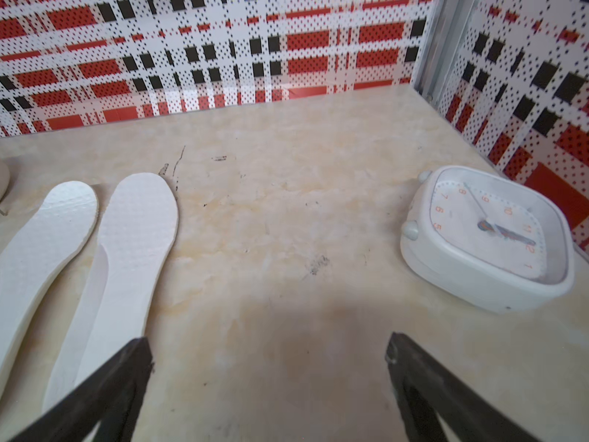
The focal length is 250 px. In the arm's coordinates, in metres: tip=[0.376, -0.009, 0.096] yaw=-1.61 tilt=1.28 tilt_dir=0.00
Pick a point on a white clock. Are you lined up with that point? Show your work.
White clock: pixel (487, 237)
Where the gripper would land if lowered straight down: (280, 411)
Error right in the picture ≈ 0.142 m
Error up in the picture ≈ 0.078 m
Picture right, in the arm's axes = (cos(yaw), sin(yaw)) = (cos(-1.61), sin(-1.61)) = (-0.039, -0.999)
Picture up, in the arm's axes = (-sin(yaw), cos(yaw)) = (0.999, -0.039)
Move = error right × picture right + error up × picture up = 0.142 × (-0.039, -0.999) + 0.078 × (0.999, -0.039) = (0.072, -0.145) m
Target = tip + move = (0.376, -0.009) + (0.072, -0.145) = (0.448, -0.154) m
Distance to move = √(0.072² + (-0.145)²) = 0.162 m
Lined up (within 0.02 m)? 0.162 ≥ 0.02, so no
